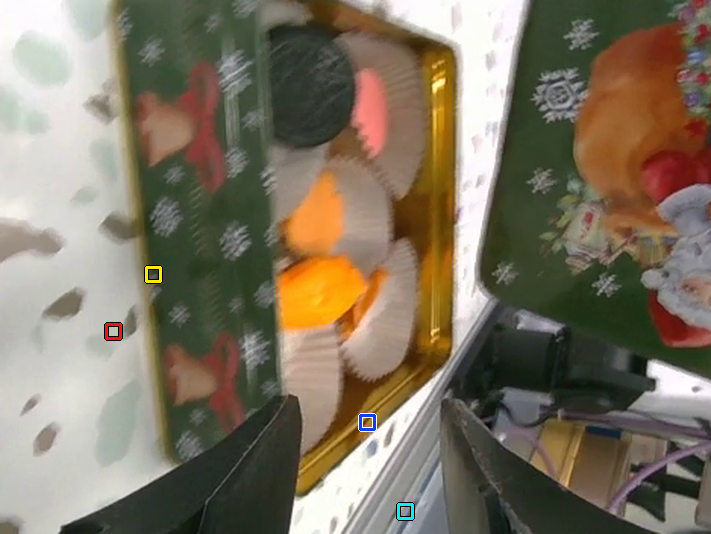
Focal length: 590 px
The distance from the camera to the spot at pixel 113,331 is 19.7 cm.
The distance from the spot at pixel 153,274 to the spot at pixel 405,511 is 30.9 cm.
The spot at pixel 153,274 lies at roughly 20.2 cm from the camera.
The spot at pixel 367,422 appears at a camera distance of 27.5 cm.
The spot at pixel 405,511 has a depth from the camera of 43.0 cm.
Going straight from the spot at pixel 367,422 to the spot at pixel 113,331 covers 12.6 cm.
